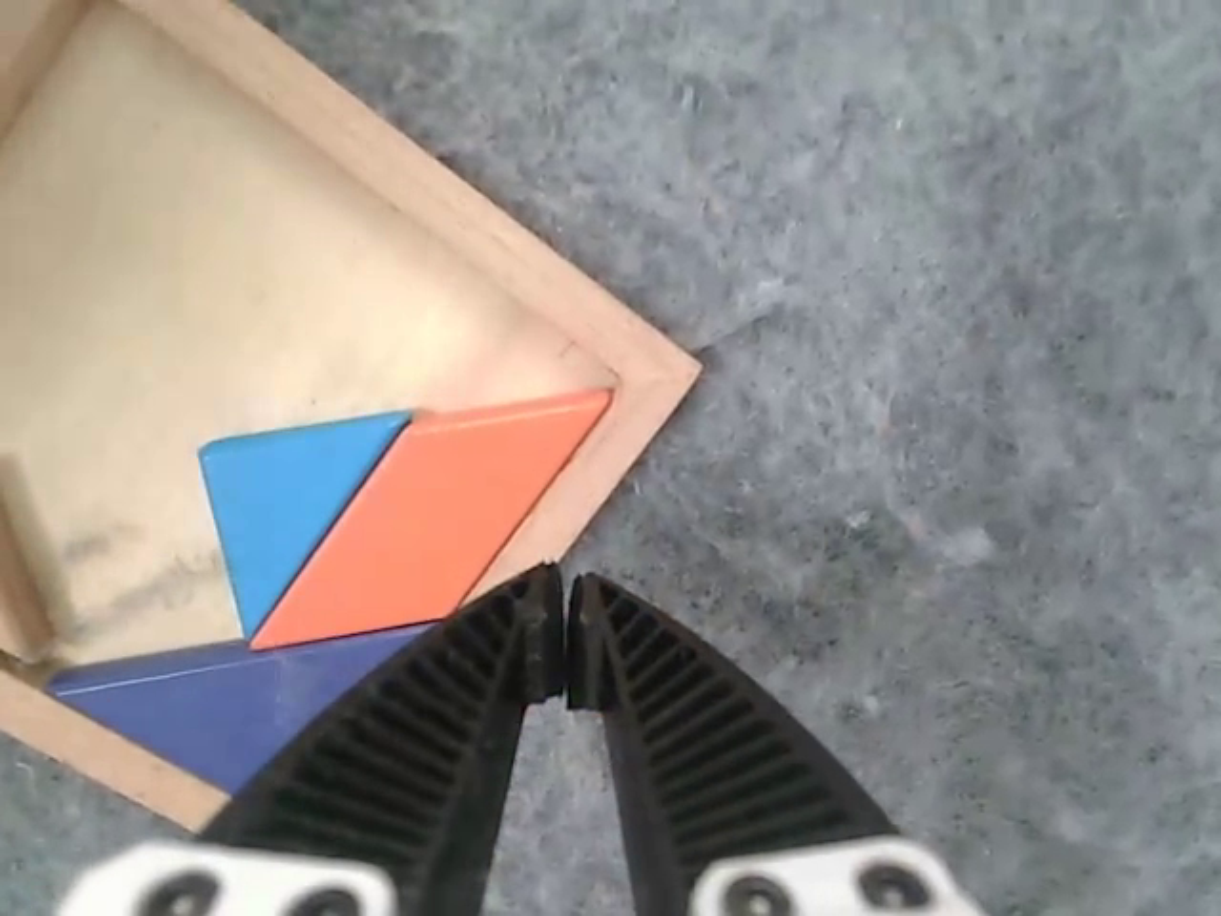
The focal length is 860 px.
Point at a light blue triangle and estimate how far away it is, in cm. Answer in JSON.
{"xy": [281, 485], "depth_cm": 14.4}
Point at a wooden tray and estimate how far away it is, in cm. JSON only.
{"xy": [235, 256], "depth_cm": 14.4}
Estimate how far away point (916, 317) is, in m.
0.162
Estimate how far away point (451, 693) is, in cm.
10.2
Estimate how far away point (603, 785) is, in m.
0.172
